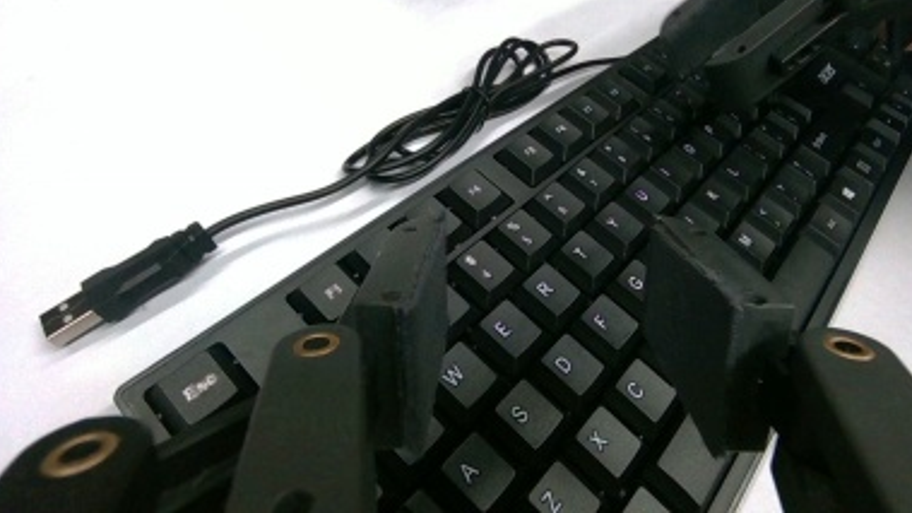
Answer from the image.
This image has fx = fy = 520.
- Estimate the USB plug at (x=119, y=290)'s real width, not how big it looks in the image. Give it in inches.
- about 0.5 inches
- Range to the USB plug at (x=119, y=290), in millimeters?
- about 144 millimeters
